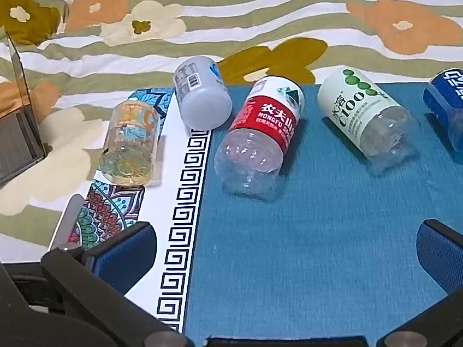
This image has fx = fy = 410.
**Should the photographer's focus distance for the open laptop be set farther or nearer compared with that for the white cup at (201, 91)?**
Farther

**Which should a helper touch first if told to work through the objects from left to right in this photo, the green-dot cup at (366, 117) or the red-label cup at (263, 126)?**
The red-label cup

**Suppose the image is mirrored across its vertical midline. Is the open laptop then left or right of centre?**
Right

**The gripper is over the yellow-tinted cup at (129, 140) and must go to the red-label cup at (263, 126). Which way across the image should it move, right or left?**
Right

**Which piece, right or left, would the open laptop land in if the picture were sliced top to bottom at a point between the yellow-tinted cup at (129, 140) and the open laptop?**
Left

